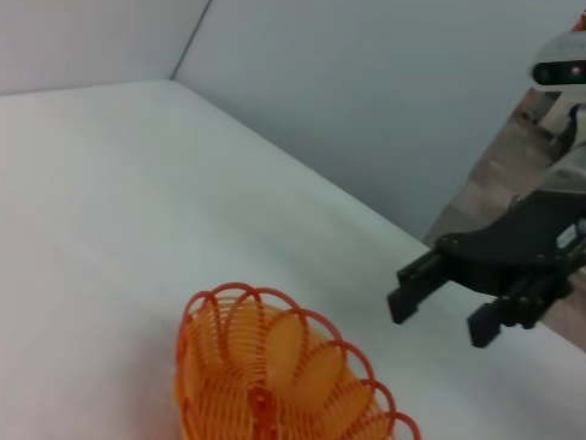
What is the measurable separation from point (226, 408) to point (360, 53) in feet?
1.632

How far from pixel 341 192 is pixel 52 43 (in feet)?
1.101

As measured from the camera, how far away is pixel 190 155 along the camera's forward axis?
67.6cm

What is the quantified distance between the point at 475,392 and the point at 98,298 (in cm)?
29.9

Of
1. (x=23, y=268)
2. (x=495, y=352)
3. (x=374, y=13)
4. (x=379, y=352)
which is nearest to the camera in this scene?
(x=23, y=268)

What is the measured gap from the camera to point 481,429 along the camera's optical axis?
0.519m

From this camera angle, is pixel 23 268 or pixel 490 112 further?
pixel 490 112

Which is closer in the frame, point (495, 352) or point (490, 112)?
point (495, 352)

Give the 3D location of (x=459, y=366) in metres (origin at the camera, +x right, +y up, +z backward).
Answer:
(0.133, -0.117, -0.585)

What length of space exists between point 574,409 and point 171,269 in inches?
14.68

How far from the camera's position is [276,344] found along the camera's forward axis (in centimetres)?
42.4

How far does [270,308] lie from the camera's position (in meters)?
0.427

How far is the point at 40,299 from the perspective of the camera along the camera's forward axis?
15.78 inches

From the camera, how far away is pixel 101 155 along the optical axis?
58.6 centimetres

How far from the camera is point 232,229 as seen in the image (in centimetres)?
59.1

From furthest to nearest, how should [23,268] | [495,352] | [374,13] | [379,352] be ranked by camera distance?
[374,13]
[495,352]
[379,352]
[23,268]

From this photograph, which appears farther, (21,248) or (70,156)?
(70,156)

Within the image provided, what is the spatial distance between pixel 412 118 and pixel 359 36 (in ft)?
0.341

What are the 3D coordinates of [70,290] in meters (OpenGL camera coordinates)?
(-0.126, -0.040, -0.420)

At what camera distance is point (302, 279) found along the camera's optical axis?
576 mm

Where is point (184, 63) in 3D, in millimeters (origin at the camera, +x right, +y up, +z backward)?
(-122, 178, -834)

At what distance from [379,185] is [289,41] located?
0.189 metres

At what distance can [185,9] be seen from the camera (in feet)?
2.505
